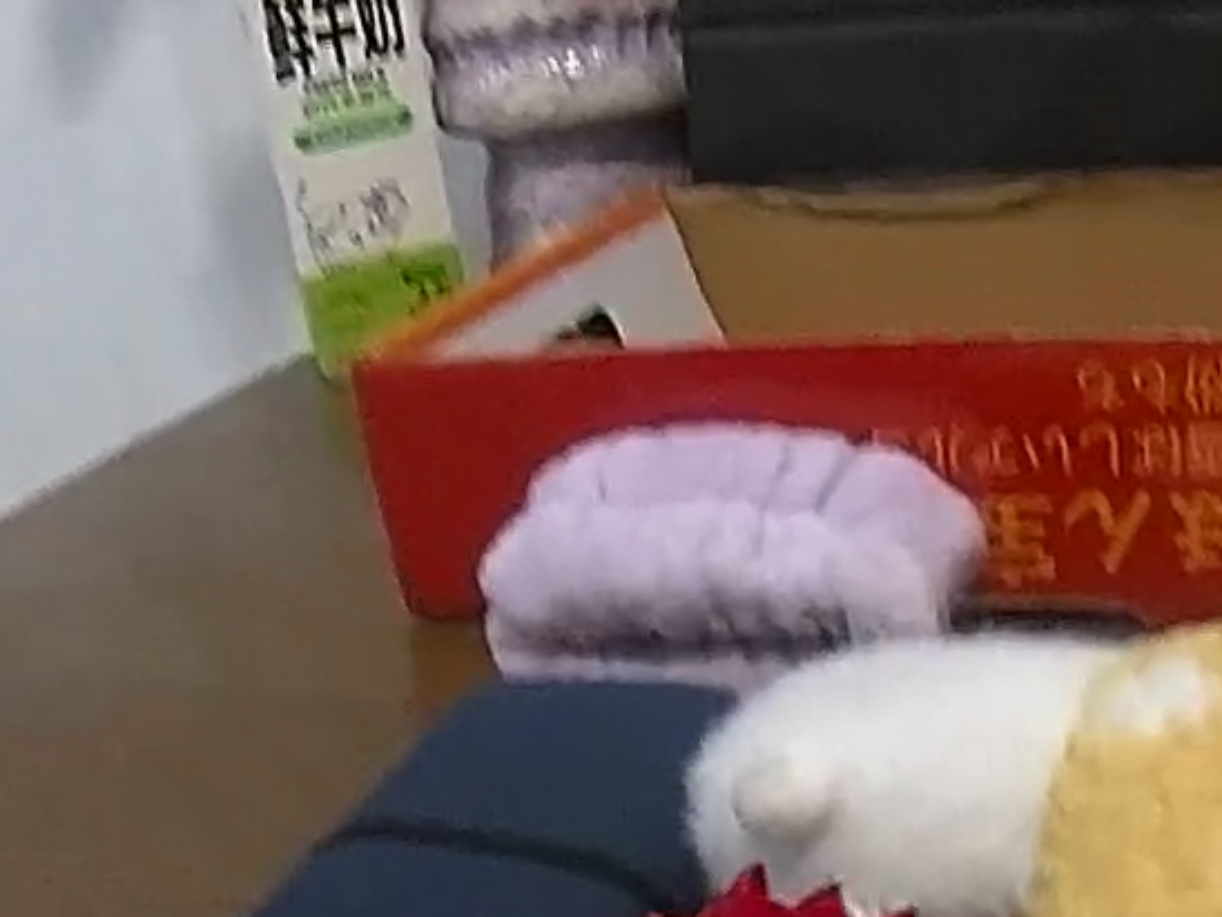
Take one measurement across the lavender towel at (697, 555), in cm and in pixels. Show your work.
True span ≈ 10.7 cm
Endpoints: (487, 555), (982, 555)
Apparent span = 982 - 487 = 495 px
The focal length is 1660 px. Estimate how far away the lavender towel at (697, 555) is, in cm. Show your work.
Depth = focal length * true span / apparent span = 1660 * 10.7 / 495 = 35.9 cm
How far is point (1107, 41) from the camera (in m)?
0.590
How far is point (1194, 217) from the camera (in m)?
0.535
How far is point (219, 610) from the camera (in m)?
0.462
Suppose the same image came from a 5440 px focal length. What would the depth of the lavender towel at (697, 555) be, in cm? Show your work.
Depth = focal length * true span / apparent span = 5440 * 10.7 / 495 = 117.6 cm
